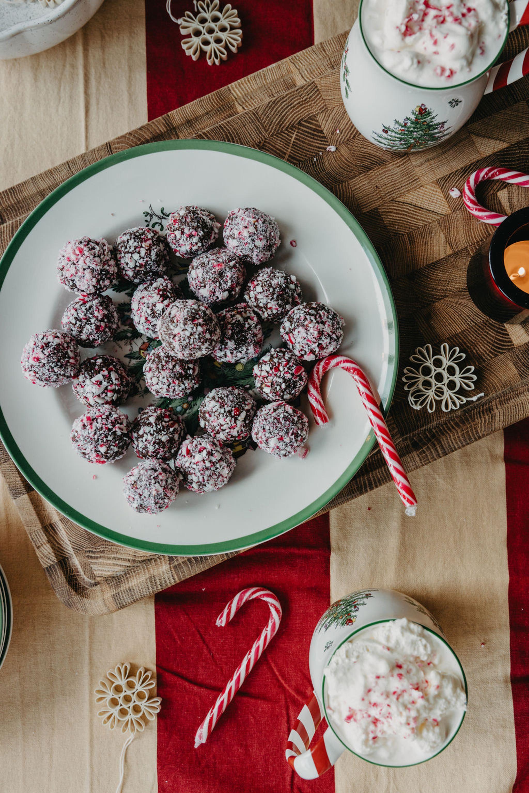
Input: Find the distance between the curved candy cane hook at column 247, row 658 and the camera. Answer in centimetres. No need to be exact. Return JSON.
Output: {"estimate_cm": 49}
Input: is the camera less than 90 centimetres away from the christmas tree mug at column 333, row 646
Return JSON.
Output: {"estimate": true}
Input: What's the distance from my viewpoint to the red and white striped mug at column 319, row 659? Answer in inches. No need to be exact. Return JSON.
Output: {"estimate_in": 18}
